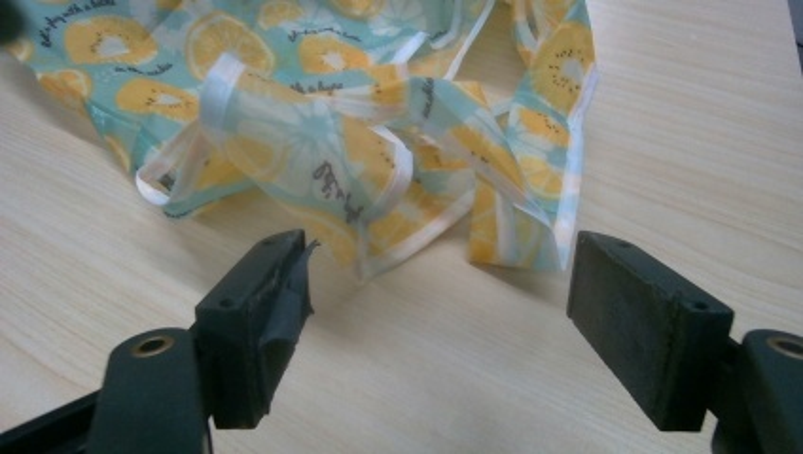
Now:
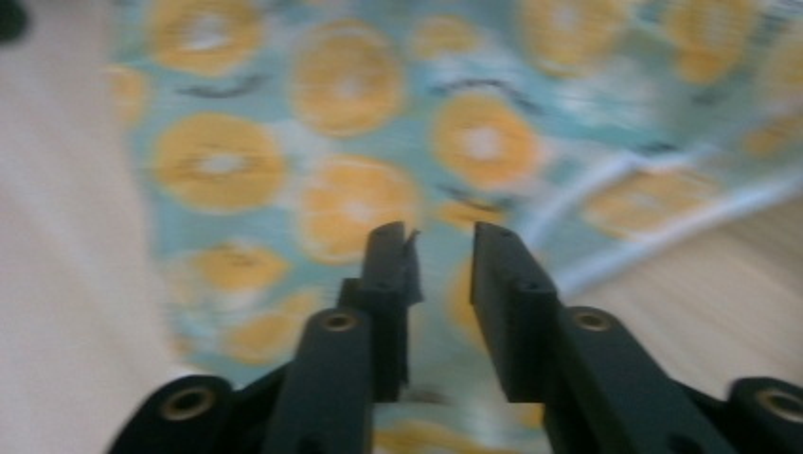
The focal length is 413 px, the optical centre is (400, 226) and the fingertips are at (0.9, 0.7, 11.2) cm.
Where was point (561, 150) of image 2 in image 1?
[383, 52]
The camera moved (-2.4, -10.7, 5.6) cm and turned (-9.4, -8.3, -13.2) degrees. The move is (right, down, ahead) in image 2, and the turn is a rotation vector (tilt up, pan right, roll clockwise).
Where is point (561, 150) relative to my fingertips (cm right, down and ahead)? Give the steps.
Same point in image 1: (383, 52)
Lens distortion: small
Corrected for the turn = (383, 52) rotated by (9.4, 8.3, 13.2) degrees = (497, -29)
Disparity in y = -29 - 150 = -179 px
Pixels from centre = -29 - 226 = -255 px
Depth = (focal length × move down - pixels from centre × move ahead) / disparity = (413 × (-10.7) - (-255) × 5.6) / (-179) = (-4419.1 - (-1428)) / (-179) = -2991.1 / (-179) = 16.7 cm
Right of the camera = (x - centre x) × depth / focal length = (561 - 400) × 16.7 / 413 = 6.5 cm
Down from the camera = (y - centre y) × depth / focal length = (150 - 226) × 16.7 / 413 = -3.1 cm
Offset = (right, down, depth) - fingertips = (6.5, -3.1, 16.7) - (0.9, 0.7, 11.2) = (5.6, -3.8, 5.5) cm
Between the fingers? no
